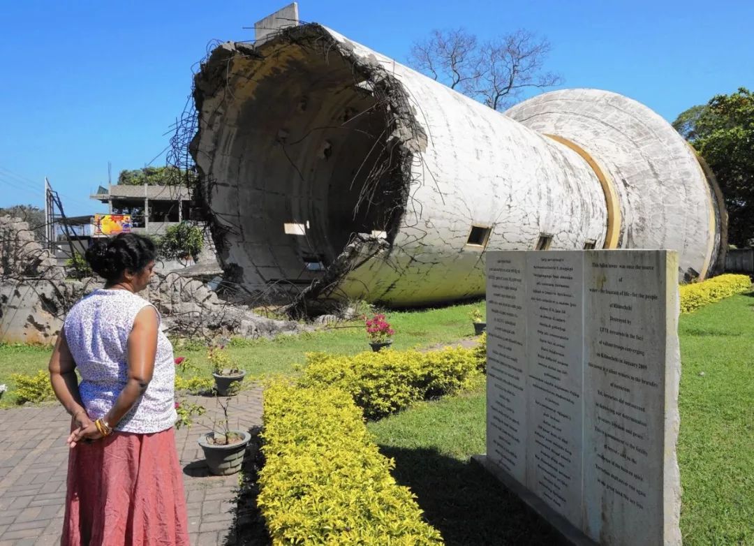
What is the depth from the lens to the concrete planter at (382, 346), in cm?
869.5
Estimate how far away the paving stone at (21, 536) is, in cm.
374.8
